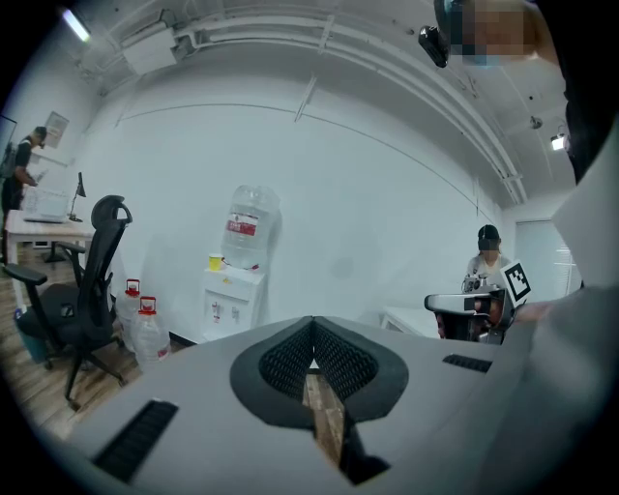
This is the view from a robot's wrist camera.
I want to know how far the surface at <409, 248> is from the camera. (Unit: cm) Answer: Depth: 114.1 centimetres.
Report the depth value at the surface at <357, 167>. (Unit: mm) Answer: I'd say 1062 millimetres.
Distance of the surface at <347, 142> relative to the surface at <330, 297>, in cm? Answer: roughly 125.5 centimetres
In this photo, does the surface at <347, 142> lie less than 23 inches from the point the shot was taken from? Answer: No
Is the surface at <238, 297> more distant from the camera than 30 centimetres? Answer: Yes
